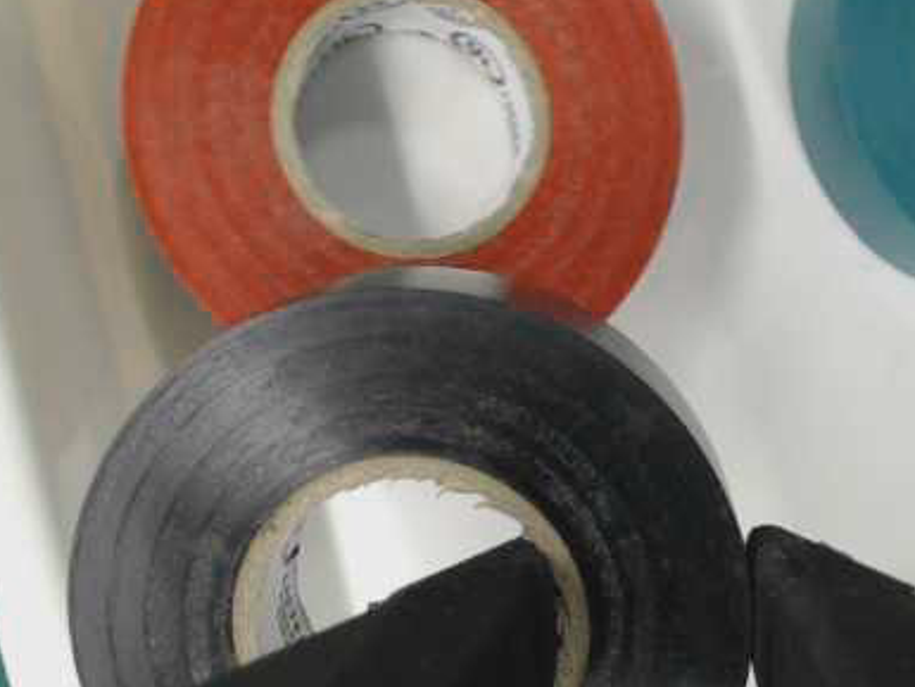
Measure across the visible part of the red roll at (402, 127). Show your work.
Physical size ≈ 7.3 cm
Endpoints: (124, 127), (680, 127)
Size in pixels = 680 - 124 = 556 px
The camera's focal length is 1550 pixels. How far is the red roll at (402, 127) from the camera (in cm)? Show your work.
Distance from the camera = focal length × physical size / size in pixels = 1550 × 7.3 / 556 = 20.4 cm
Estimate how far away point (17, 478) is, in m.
0.176
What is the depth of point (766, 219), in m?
0.240
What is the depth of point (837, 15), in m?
0.220
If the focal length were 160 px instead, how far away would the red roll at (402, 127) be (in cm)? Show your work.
Distance from the camera = focal length × physical size / size in pixels = 160 × 7.3 / 556 = 2.1 cm
